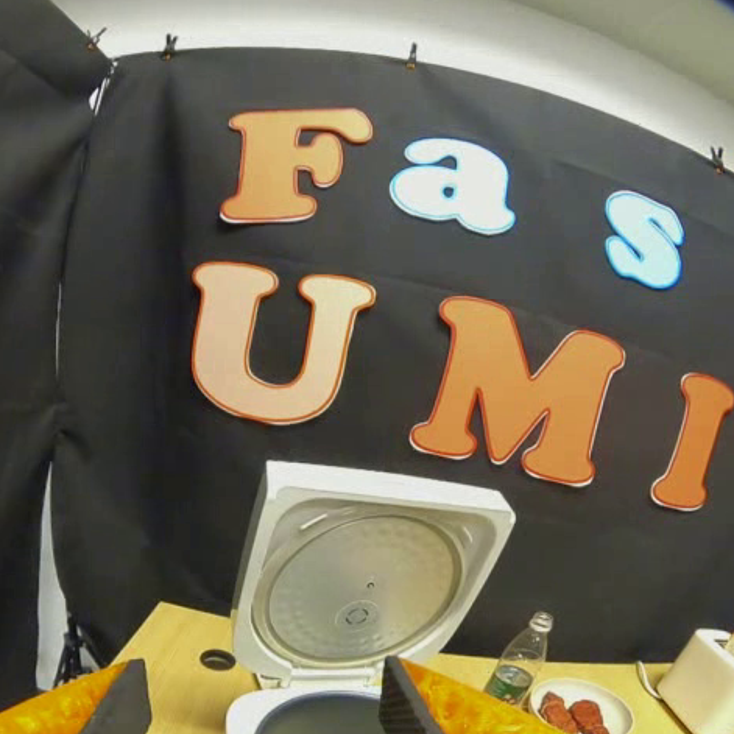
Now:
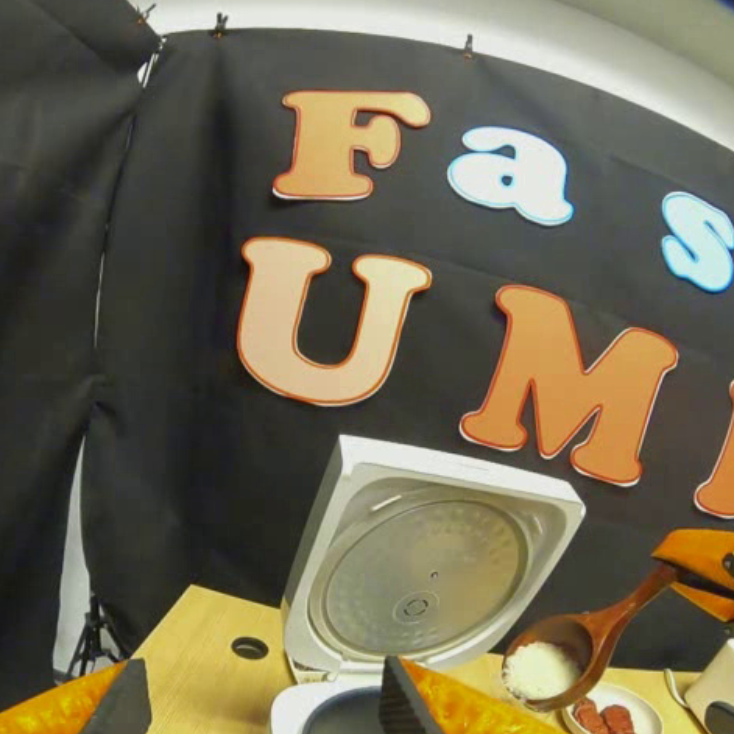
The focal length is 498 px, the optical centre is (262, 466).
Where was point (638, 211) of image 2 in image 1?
[581, 213]
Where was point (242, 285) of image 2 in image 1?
[194, 311]
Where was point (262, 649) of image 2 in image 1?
[230, 660]
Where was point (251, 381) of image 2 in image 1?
[207, 403]
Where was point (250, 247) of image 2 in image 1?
[200, 272]
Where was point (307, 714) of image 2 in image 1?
[260, 719]
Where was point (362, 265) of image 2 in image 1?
[308, 285]
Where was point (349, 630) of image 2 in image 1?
[296, 639]
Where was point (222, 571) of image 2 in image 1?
[190, 586]
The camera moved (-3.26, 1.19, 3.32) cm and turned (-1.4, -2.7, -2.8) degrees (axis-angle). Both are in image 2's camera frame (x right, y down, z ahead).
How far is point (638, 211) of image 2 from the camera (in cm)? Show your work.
In image 1: (581, 213)
Lens distortion: too large to triangulate
Depth ≈ 59.3 cm
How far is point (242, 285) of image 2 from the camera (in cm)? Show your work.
In image 1: (194, 311)
Lens distortion: too large to triangulate
Depth ≈ 84.1 cm
